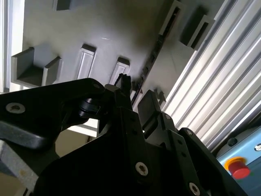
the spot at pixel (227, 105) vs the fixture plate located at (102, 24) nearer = the fixture plate located at (102, 24)
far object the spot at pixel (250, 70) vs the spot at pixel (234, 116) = the spot at pixel (234, 116)
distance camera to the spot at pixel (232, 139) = 0.284 m
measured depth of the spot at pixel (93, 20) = 0.187 m
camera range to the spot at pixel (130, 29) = 0.193 m
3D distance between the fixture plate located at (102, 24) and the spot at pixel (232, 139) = 0.285 m
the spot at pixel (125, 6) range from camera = 0.181 m
